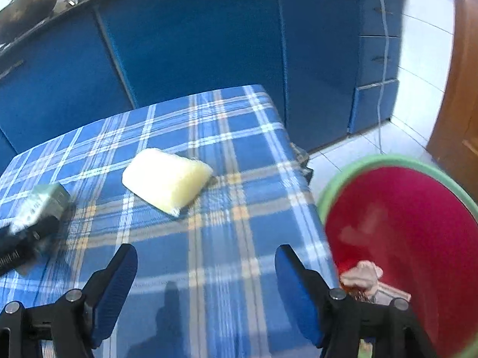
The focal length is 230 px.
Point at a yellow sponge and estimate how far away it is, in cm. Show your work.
Pixel: (169, 180)
Endpoints: (149, 204), (179, 156)
Size in the image = √((179 − 149)² + (204 − 156)²) = 57 px
Physical size ≈ 5.1 cm
Depth = focal length × physical size / size in the image = 230 × 5.1 / 57 = 20.6 cm
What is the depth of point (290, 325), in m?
0.12
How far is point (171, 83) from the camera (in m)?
0.57
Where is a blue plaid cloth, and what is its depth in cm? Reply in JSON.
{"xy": [211, 125], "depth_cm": 28.1}
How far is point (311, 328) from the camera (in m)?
0.07
